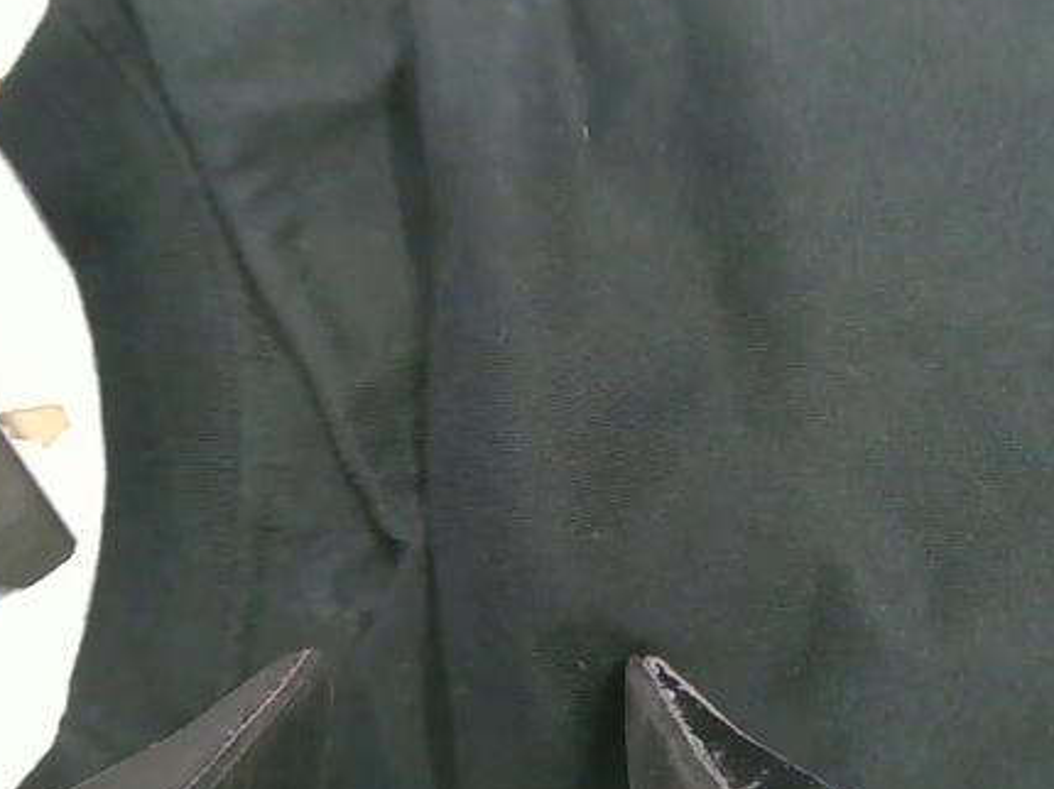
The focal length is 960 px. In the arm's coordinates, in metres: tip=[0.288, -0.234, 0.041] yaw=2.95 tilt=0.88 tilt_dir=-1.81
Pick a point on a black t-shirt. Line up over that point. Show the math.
Black t-shirt: at (832, 290)
Where the gripper would land: (474, 667)
Error right in the picture ~ 0.059 m
Error up in the picture ~ 0.063 m
Picture right, in the arm's axes = (cos(yaw), sin(yaw)) = (cos(2.95), sin(2.95)) = (-0.982, 0.190)
Picture up, in the arm's axes = (-sin(yaw), cos(yaw)) = (-0.190, -0.982)
Move = error right * picture right + error up * picture up = 0.059 * (-0.982, 0.190) + 0.063 * (-0.190, -0.982) = (-0.070, -0.051) m
New position = tip + move = (0.288, -0.234) + (-0.070, -0.051) = (0.218, -0.285) m
Length of the move = sqrt((-0.070)**2 + (-0.051)**2) = 0.087 m
Lined up to begin with (within 0.02 m)? 0.087 >= 0.02, so no
